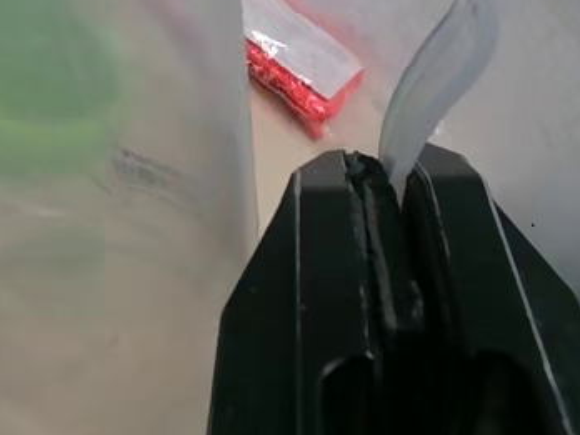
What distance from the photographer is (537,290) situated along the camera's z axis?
0.202 feet

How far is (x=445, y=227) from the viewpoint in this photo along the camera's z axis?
6.8 cm

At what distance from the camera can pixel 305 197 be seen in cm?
6.7

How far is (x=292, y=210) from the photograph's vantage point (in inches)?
2.61

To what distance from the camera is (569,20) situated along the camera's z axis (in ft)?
2.125
